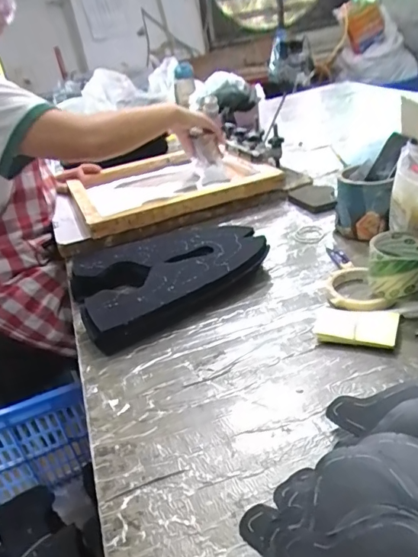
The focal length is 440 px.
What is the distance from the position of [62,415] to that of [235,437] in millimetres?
473

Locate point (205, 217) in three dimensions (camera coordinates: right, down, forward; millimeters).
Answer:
(-7, -126, 912)

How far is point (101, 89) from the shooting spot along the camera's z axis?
1.552 meters

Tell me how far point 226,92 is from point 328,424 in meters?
1.211

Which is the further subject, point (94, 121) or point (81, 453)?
point (81, 453)

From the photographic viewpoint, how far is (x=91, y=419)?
1.593 ft

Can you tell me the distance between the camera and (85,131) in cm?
71.2

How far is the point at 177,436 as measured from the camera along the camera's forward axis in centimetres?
45.4

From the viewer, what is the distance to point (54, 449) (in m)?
0.845

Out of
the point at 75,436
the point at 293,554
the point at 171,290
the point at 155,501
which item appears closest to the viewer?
the point at 293,554

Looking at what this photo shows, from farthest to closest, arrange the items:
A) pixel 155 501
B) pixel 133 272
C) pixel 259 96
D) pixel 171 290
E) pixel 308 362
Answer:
pixel 259 96 → pixel 133 272 → pixel 171 290 → pixel 308 362 → pixel 155 501

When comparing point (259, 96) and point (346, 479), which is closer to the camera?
point (346, 479)

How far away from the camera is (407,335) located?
53.2cm

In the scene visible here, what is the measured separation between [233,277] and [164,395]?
0.214 metres

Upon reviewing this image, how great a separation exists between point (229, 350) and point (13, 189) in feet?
1.779

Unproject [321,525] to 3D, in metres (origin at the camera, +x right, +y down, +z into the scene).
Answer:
(0.084, 0.184, 0.331)

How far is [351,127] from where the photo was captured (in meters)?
1.712

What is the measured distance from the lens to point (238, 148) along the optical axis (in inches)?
41.51

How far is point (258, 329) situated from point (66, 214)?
571mm

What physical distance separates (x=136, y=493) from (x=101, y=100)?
1.506 metres

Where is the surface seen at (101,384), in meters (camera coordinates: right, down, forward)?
(-0.129, 0.127, 0.531)

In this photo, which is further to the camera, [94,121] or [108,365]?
[94,121]

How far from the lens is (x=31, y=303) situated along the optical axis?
2.876 feet
